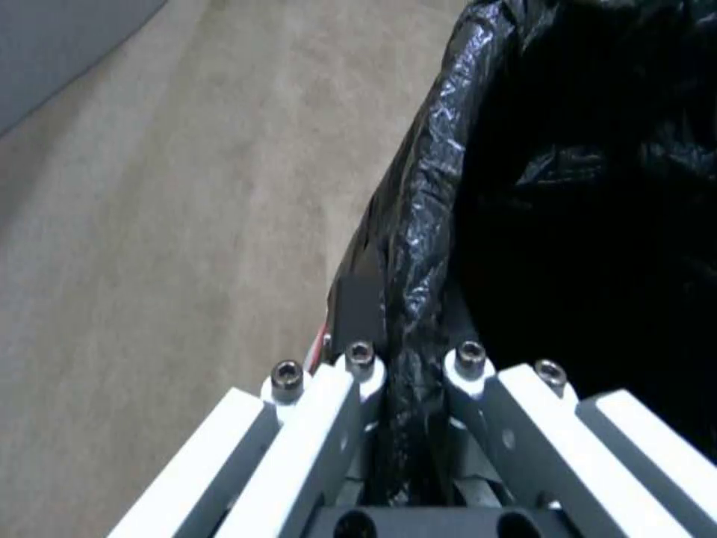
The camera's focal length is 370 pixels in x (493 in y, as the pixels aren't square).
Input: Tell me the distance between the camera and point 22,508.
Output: approximately 14.2 inches
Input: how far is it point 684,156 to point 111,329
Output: approximately 22.3 inches
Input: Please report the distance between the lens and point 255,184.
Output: approximately 25.8 inches
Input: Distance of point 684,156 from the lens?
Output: approximately 6.7 inches
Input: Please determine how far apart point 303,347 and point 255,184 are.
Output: approximately 10.3 inches
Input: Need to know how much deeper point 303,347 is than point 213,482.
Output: approximately 18.0 inches
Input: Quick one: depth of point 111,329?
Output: approximately 18.4 inches
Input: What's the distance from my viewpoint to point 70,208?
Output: approximately 21.2 inches
